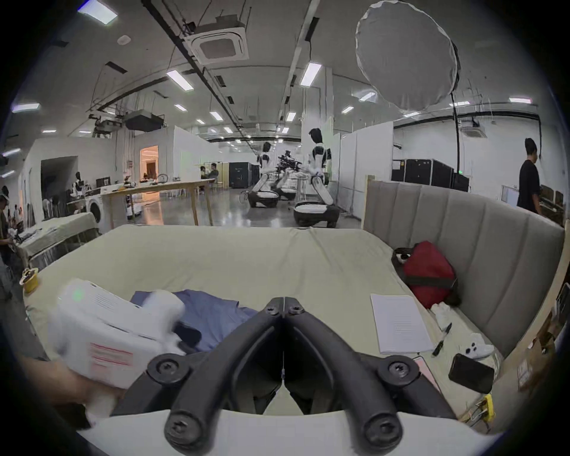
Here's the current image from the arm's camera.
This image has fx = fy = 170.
The estimated depth of the spot at (420, 245) from the camera is nineteen inches.
The estimated depth of the spot at (148, 275) from the camera is nineteen inches.
The depth of the spot at (388, 349) is ten inches.
The distance between the camera and the spot at (390, 135) comes out to seventy-eight inches.
The spot at (373, 172) has a depth from the camera of ninety-nine inches.
distance from the spot at (373, 172) to the spot at (388, 349) is roughly one hundred thirteen inches
In this image, the depth of the spot at (360, 212) is roughly one hundred nineteen inches.
The distance from the spot at (390, 135) to the spot at (420, 245) is ninety-four inches.
